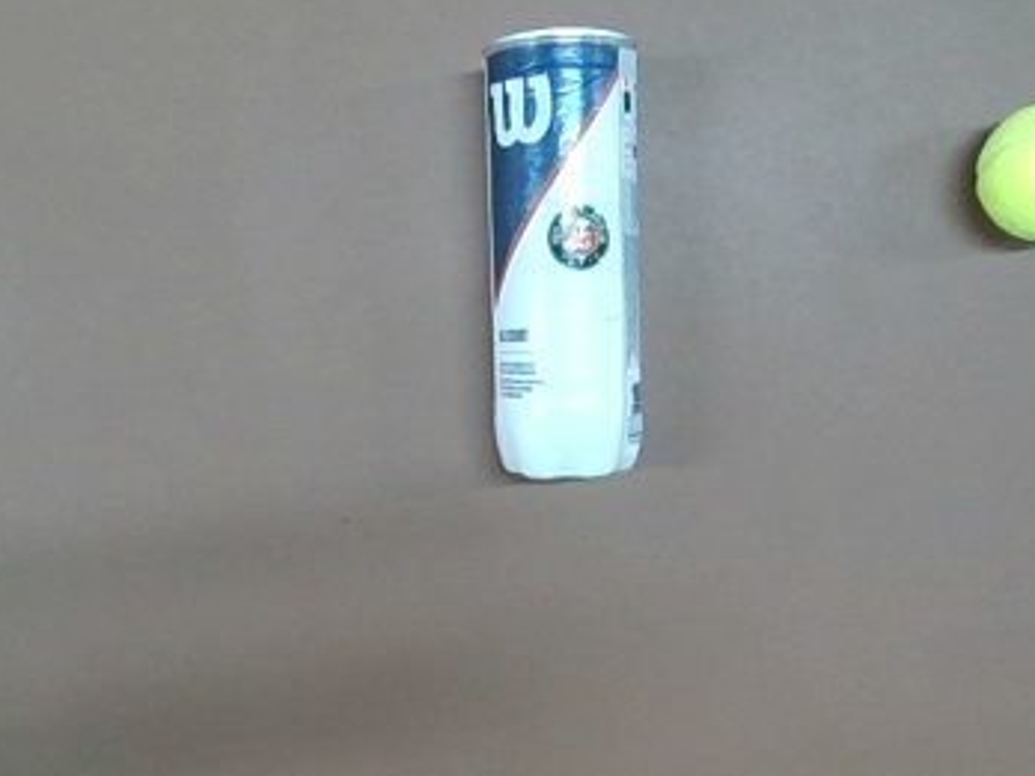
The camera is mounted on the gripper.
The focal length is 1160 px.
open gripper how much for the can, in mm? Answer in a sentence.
I'd put it at 70 millimetres.
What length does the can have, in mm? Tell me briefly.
Estimated 209 millimetres.
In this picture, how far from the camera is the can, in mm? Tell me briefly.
532 millimetres or so.
